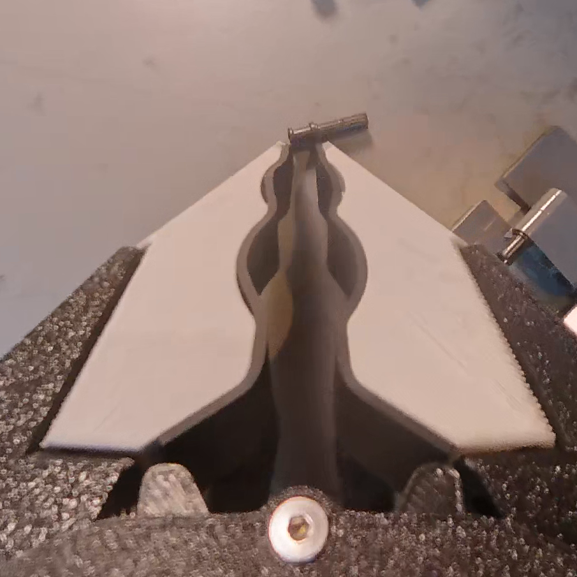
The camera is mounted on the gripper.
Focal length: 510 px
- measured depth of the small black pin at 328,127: 0.148 metres
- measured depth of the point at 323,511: 0.061 metres
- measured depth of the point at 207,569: 0.055 metres
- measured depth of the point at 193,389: 0.074 metres
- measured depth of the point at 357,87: 0.151 metres
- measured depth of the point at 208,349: 0.080 metres
